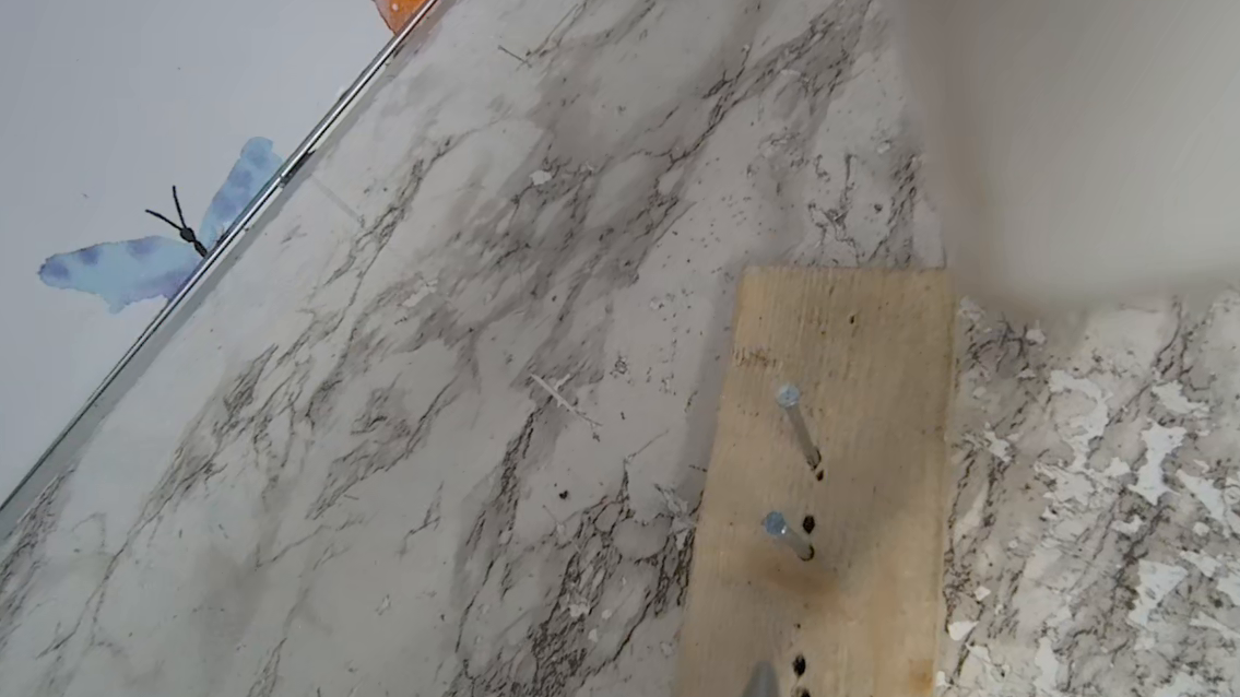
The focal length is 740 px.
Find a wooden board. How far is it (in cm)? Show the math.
Location: (848, 334)
Edge pixels: (693, 557), (941, 574)
Apparent span = √((941 − 693)² + (574 − 557)²) = 249 px
Real span ≈ 8.1 cm
Distance from the camera = focal length × real span / apparent span = 740 × 8.1 / 249 = 24.1 cm
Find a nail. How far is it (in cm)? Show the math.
Location: (790, 394)
Edge pixels: (784, 384), (813, 470)
Apparent span = √((813 − 784)² + (470 − 384)²) = 91 px
Real span ≈ 3.0 cm
Distance from the camera = focal length × real span / apparent span = 740 × 3.0 / 91 = 24.4 cm
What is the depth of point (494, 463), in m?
0.331
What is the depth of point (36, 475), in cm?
41.6
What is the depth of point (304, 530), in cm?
34.9
